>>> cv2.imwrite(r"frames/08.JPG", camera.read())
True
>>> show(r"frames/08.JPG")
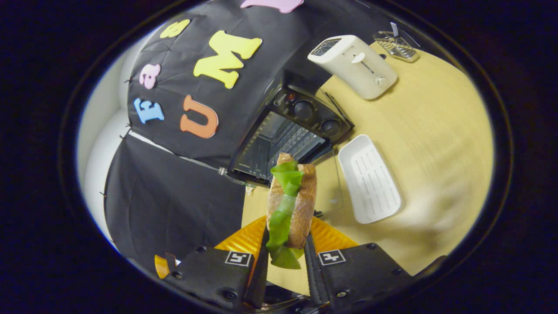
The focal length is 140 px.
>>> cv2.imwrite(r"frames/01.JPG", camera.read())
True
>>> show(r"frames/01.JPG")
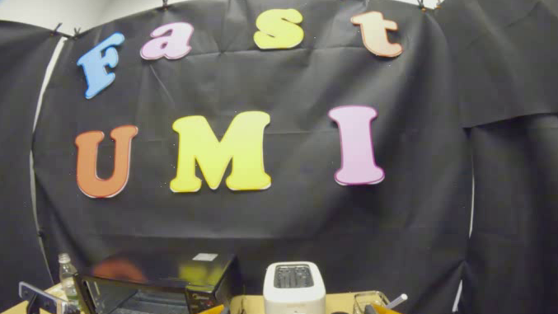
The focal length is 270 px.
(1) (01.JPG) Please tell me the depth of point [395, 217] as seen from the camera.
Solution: 810 mm
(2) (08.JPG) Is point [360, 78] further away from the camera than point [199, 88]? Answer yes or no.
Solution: No
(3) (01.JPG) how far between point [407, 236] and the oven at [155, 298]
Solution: 814 mm
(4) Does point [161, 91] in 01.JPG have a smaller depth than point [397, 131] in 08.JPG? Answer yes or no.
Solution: No
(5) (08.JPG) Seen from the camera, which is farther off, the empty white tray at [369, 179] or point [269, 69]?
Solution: Point [269, 69]
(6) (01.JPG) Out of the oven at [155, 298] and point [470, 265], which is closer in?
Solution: The oven at [155, 298]
